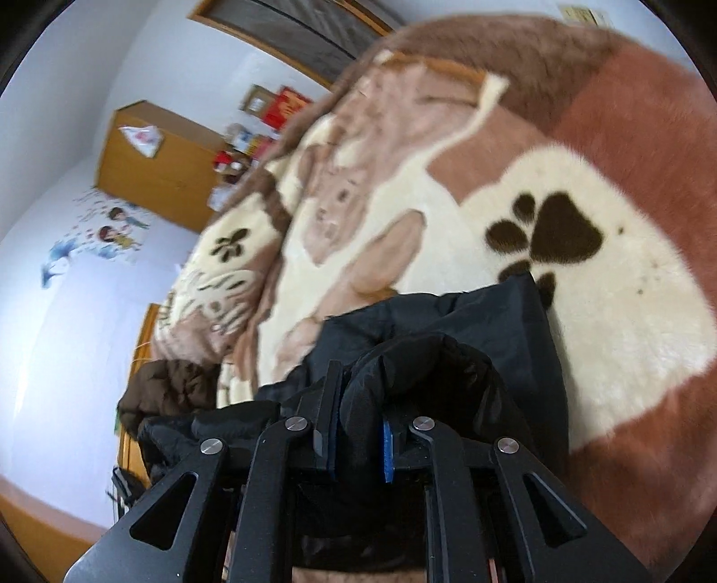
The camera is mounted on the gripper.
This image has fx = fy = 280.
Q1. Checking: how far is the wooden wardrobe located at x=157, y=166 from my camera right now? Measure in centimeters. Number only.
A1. 168.3

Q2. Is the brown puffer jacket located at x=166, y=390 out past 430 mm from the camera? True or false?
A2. true

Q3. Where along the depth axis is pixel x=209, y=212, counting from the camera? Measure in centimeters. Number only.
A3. 216.0

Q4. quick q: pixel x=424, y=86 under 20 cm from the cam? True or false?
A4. false

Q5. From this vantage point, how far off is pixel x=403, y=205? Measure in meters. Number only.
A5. 0.382

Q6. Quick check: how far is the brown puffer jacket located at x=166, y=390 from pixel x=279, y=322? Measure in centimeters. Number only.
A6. 50.0

